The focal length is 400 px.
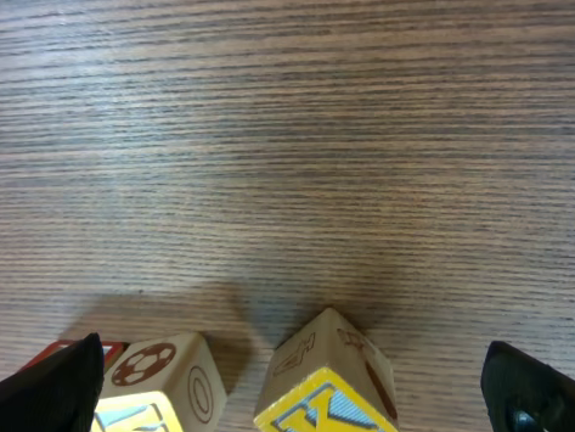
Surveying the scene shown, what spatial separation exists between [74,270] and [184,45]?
8.7cm

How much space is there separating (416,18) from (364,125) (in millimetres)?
31

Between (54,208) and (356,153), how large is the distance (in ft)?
0.341

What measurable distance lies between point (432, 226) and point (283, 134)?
0.171ft

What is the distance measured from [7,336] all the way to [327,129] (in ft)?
0.483

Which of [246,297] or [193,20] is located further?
[246,297]

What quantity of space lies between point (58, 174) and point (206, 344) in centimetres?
7.7

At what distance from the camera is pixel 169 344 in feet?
0.444

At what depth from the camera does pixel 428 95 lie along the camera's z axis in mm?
108

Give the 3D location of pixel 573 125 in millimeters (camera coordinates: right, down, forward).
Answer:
(77, -24, 104)

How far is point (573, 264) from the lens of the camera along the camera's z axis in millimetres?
114

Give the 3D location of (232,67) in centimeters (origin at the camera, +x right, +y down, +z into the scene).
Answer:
(-1.6, -4.3, 11.4)

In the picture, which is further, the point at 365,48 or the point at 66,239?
the point at 66,239

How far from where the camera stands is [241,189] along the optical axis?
0.123 meters

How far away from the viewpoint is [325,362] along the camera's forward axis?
9.9 cm

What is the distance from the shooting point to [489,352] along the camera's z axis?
0.301ft

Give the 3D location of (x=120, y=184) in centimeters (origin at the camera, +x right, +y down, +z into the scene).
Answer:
(-5.4, -1.0, 12.9)

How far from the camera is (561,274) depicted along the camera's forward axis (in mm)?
116

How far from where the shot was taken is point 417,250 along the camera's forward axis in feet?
0.392

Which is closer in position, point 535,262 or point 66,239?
point 535,262

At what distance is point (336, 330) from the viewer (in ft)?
0.385
